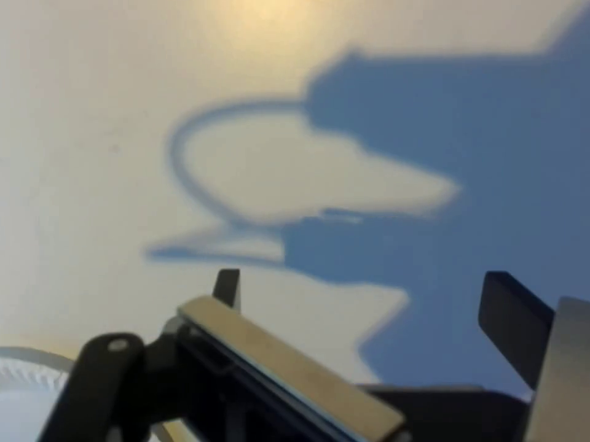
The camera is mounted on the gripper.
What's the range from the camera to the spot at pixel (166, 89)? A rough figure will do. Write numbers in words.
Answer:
twenty-four centimetres
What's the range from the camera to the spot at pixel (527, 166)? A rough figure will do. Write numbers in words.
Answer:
twenty-three centimetres
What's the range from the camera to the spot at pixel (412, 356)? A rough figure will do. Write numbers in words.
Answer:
twenty-eight centimetres
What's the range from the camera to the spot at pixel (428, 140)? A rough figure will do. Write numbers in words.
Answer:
twenty-three centimetres
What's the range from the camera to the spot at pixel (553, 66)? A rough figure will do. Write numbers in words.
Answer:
twenty-one centimetres
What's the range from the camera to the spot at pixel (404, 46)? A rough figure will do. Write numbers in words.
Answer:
twenty-one centimetres
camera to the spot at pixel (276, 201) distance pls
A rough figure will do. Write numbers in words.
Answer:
twenty-five centimetres
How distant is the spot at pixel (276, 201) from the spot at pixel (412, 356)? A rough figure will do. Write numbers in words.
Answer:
thirteen centimetres
